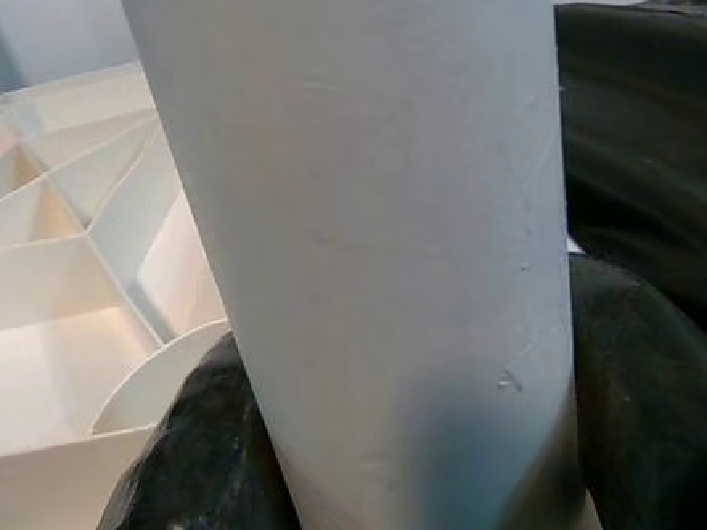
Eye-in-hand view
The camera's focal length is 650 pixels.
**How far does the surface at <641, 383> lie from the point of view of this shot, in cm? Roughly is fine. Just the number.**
6

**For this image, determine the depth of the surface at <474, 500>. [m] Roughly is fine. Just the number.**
0.06

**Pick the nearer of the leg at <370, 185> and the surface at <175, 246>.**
leg at <370, 185>

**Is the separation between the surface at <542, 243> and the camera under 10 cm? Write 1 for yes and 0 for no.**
1

